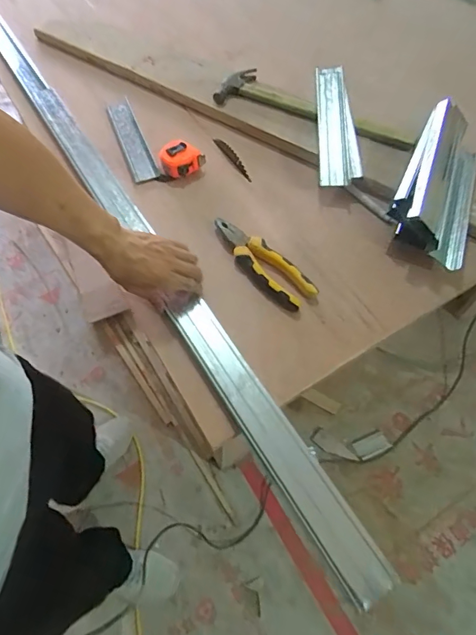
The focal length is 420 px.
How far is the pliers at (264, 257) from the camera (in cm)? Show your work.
Edges: (215, 219), (311, 301)
True size across the line of sight: about 19.6 cm
Apparent size = sqrt((311 - 215)^2 + (301 - 219)^2) = 126 px
Distance from the camera = focal length * true size / apparent size = 420 * 19.6 / 126 = 65.3 cm
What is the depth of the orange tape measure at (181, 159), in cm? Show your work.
Edges: (158, 159), (205, 159)
True size across the line of sight: about 8.6 cm
Apparent size = 205 - 158 = 47 px
Distance from the camera = focal length * true size / apparent size = 420 * 8.6 / 47 = 76.9 cm
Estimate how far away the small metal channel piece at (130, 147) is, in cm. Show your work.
Edges: (113, 103), (149, 182)
True size across the line of sight: about 17.1 cm
Apparent size = sqrt((149 - 113)^2 + (182 - 103)^2) = 87 px
Distance from the camera = focal length * true size / apparent size = 420 * 17.1 / 87 = 82.6 cm
